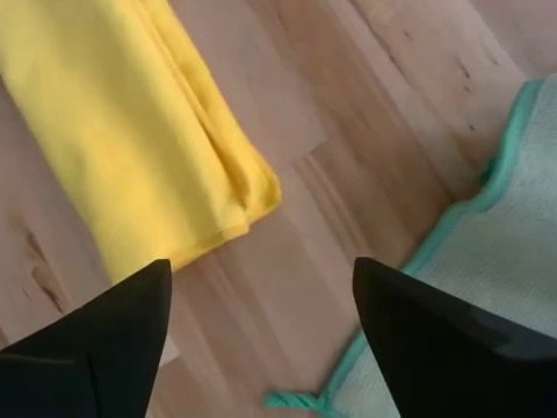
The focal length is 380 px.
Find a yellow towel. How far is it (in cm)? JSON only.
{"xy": [168, 180], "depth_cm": 18.9}
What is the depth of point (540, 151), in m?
0.14
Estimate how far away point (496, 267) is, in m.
0.18
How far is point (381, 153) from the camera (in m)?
0.19
